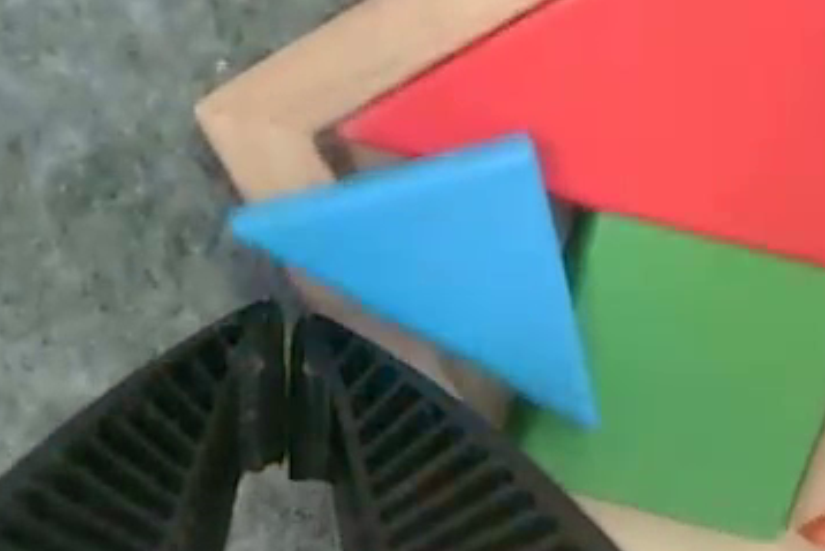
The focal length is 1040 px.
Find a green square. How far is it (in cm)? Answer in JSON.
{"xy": [701, 370], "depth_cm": 12.6}
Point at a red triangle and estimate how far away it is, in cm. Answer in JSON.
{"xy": [759, 61], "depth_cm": 12.0}
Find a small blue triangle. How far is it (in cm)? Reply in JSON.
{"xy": [448, 268], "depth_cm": 11.7}
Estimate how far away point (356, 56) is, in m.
0.119
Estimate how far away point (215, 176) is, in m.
0.130
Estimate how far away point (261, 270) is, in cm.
13.2
